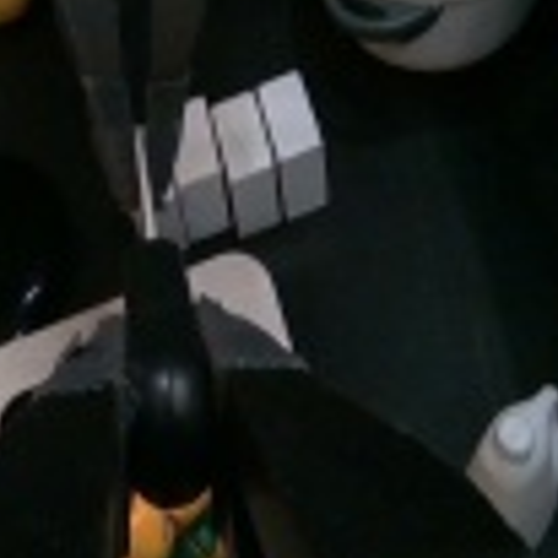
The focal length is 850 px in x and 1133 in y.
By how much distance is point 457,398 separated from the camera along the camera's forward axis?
38.8cm

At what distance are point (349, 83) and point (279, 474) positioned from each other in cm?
39.5

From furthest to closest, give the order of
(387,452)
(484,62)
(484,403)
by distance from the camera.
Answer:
(484,62) > (484,403) > (387,452)

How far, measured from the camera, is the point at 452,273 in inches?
16.35

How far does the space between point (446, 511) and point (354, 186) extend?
362 mm

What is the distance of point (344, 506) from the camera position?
0.086 metres

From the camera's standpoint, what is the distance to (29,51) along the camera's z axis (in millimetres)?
517

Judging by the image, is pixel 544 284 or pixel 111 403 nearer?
pixel 111 403

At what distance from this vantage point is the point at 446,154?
1.461 ft

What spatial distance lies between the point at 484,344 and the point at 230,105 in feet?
0.474

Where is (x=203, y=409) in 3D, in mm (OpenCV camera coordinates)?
(-11, 13, 117)

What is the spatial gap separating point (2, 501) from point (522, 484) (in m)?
0.254

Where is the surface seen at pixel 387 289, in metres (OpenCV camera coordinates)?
(0.049, 0.004, 0.415)

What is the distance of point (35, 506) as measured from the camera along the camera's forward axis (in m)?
0.084

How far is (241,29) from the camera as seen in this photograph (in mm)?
502

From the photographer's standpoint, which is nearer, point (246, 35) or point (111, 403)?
point (111, 403)

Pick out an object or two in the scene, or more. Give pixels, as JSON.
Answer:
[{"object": "handle", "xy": [148, 197]}]

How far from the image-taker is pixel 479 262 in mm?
416
